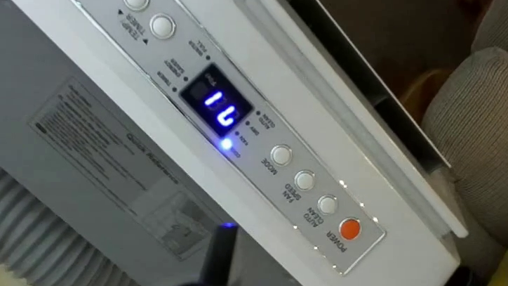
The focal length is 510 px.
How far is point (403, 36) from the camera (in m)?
1.101
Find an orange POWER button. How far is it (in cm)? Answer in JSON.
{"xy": [351, 227], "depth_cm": 37.9}
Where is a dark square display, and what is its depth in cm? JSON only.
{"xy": [210, 93], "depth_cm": 34.0}
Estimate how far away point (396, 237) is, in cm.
39.0
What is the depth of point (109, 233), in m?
0.408
